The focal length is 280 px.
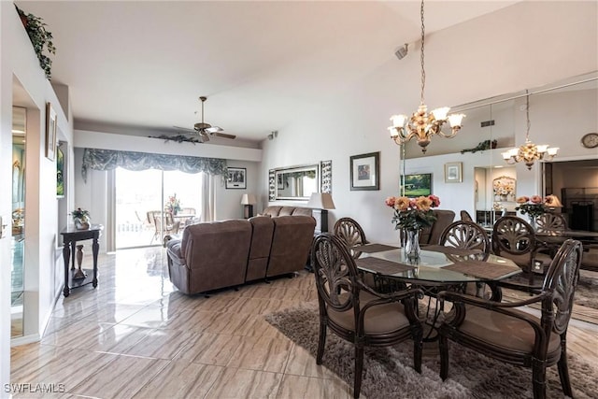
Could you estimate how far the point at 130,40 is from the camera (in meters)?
3.24

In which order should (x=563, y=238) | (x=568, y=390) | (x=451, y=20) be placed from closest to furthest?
1. (x=568, y=390)
2. (x=563, y=238)
3. (x=451, y=20)

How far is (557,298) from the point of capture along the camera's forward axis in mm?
1576

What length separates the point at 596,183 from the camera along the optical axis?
2.81 metres

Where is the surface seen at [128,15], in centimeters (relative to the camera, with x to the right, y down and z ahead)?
(-172, -186, 287)

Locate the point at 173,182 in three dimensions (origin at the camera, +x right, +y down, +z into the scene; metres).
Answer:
(-3.18, -0.43, 7.18)

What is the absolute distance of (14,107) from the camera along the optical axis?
2.37 m

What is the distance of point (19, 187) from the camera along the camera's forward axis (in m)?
2.43

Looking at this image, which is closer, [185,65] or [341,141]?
[185,65]

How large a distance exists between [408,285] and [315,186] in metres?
3.38

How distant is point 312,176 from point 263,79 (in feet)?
7.45

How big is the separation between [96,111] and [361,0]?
5.12 m

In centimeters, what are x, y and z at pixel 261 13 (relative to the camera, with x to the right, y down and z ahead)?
(-41, -201, 307)

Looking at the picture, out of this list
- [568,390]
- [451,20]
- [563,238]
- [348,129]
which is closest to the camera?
[568,390]

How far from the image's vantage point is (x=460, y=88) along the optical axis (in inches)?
147

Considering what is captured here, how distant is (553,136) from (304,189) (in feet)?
14.1

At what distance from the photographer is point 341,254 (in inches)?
70.1

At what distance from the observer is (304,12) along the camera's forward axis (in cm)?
316

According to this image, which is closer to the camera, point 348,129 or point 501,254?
point 501,254

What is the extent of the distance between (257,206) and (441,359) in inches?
263

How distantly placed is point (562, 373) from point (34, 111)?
14.5 ft

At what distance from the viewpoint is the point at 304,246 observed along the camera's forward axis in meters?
4.21

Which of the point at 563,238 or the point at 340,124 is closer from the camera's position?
the point at 563,238
